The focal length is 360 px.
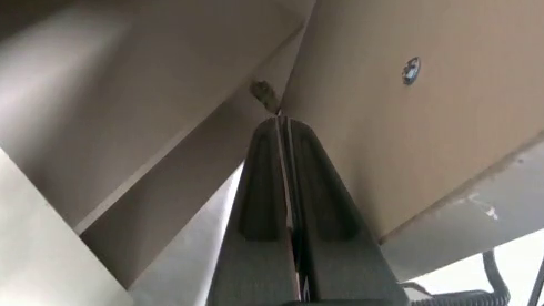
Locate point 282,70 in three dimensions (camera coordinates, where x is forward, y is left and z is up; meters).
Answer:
(0.532, -0.015, 0.121)

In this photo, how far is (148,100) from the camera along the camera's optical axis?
37.5 centimetres

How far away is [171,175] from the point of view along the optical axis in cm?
62.7

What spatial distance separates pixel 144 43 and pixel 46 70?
10.7 cm

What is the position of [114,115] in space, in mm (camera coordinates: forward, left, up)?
(358, 159, 38)

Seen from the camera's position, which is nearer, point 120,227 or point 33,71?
point 33,71

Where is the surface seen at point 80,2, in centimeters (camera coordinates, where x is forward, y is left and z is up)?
(41.7, 22.8, 17.9)

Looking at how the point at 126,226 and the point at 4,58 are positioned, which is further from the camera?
the point at 126,226

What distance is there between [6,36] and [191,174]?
343 millimetres

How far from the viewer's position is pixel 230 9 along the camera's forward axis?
17.91 inches

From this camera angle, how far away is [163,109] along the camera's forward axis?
0.374m

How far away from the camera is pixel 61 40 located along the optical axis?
38.7cm

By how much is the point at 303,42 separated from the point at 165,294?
50.4 cm

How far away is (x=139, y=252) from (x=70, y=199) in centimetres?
27.6

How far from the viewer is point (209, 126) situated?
2.253 ft

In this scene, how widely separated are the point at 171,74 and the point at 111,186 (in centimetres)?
14.3

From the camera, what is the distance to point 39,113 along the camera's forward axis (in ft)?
1.123

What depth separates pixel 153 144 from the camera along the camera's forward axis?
351mm

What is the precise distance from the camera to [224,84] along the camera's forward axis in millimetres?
405

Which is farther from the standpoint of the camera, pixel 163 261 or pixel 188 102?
pixel 163 261

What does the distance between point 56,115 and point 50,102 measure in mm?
18
